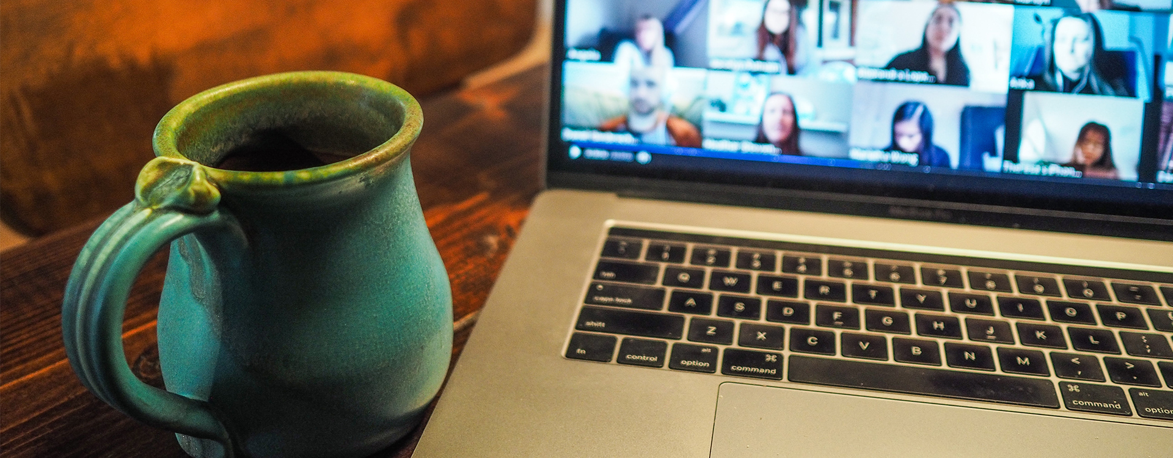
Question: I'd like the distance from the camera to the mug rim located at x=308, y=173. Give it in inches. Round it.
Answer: 11 in

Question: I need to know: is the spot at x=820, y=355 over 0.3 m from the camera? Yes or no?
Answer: Yes

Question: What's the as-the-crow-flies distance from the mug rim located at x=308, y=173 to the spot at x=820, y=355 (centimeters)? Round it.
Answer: 20 cm

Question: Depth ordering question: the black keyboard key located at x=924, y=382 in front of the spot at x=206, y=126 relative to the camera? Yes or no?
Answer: No

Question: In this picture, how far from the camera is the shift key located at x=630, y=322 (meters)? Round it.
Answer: 0.39 m

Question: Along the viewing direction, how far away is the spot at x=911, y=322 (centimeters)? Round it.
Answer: 39 cm

